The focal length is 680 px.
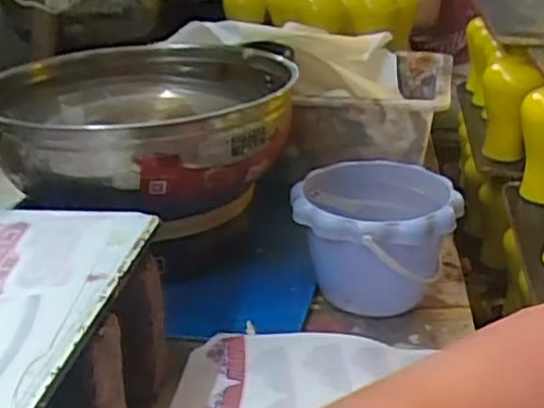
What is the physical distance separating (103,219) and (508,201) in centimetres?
81.2

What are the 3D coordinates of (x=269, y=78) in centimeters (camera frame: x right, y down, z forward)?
(-0.3, -15.3, 82.6)

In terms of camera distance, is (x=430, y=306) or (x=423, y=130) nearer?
(x=430, y=306)

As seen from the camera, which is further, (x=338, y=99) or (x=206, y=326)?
(x=338, y=99)

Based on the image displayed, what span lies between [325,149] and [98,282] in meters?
0.525

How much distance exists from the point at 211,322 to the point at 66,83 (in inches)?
16.64

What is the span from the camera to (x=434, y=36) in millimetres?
2738

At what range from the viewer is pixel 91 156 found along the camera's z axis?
1.906 feet

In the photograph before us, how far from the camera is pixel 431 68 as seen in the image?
1.256 metres

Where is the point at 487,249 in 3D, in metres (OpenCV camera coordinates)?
(0.449, 0.094, 1.408)

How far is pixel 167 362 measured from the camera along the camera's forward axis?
0.597 metres

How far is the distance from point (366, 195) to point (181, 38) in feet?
1.120

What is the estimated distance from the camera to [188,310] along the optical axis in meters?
0.640

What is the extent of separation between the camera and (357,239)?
0.588 m

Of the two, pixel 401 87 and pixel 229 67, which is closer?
pixel 229 67

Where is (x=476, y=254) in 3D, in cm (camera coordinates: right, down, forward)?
(43.8, 10.8, 144.9)

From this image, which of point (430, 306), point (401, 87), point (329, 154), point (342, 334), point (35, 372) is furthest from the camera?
point (401, 87)

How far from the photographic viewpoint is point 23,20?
1172 millimetres

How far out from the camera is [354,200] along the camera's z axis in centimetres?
72.6

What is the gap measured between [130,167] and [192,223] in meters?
0.121

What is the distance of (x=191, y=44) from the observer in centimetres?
90.5

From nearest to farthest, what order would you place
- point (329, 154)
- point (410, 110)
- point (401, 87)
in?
point (410, 110)
point (329, 154)
point (401, 87)

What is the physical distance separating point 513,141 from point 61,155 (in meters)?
0.953
